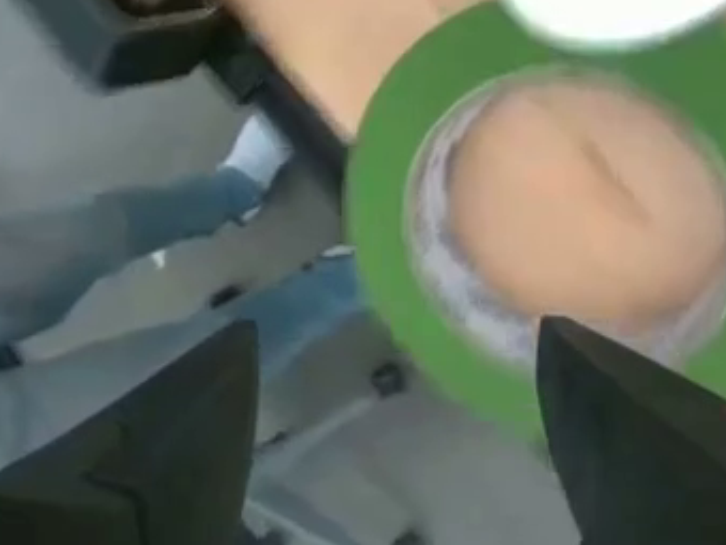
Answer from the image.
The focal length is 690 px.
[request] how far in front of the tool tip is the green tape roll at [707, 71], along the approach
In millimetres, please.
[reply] 52
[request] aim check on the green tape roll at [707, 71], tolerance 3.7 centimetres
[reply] Nope.
